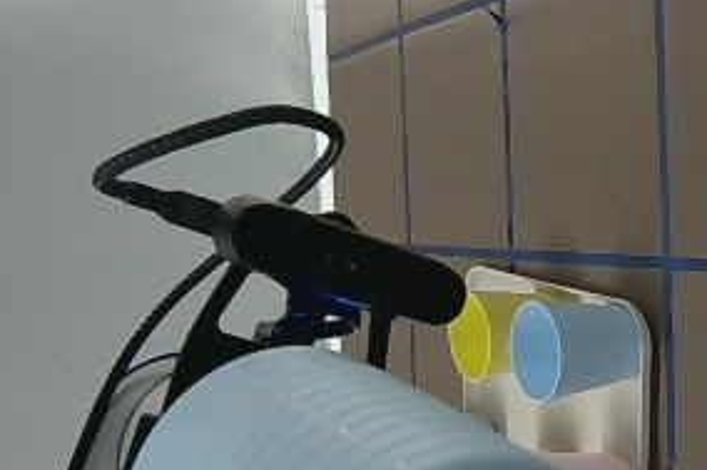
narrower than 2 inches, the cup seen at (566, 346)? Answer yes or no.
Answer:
No.
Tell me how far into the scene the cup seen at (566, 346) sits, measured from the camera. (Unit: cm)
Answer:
83.5 centimetres.
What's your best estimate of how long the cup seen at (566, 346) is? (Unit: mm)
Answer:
99 millimetres.
